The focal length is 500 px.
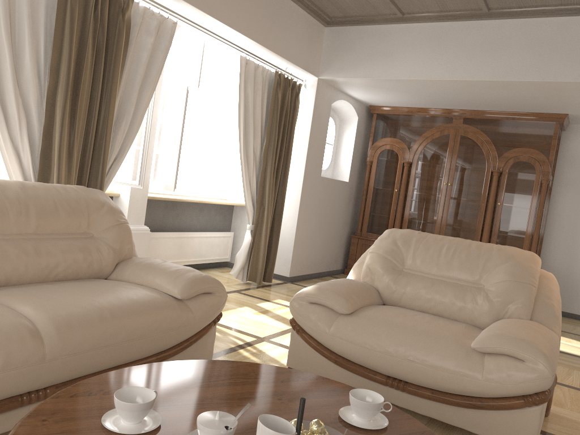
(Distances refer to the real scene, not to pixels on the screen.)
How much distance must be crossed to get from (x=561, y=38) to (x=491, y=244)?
2483 millimetres

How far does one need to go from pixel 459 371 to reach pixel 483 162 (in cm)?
429

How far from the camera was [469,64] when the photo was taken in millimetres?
4726

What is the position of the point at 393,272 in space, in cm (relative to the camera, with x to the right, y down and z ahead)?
(62, 33, 300)

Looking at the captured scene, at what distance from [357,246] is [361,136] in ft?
4.86

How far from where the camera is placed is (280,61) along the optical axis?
5.05 meters

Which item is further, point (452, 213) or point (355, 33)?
point (452, 213)

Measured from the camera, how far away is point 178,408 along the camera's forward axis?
142 centimetres

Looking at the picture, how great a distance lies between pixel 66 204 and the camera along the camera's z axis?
8.25 feet

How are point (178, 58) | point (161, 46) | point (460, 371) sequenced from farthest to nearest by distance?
point (178, 58), point (161, 46), point (460, 371)

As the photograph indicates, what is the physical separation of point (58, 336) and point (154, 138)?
2.79 metres

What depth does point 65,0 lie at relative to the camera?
303 cm

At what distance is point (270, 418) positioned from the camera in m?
1.12

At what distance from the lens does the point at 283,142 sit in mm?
5350

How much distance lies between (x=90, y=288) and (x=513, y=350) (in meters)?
1.87

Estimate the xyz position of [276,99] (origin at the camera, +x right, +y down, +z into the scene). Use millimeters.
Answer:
(-135, -1194, 5079)

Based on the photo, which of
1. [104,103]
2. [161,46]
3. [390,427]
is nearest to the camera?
[390,427]

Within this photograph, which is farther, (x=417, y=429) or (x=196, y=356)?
(x=196, y=356)

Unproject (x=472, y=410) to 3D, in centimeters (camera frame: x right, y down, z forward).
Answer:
(82, 87, 227)

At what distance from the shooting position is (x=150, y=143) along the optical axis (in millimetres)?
4331

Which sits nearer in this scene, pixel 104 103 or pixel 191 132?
pixel 104 103

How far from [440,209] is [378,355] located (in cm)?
414

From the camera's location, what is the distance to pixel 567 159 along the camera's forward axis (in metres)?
6.06
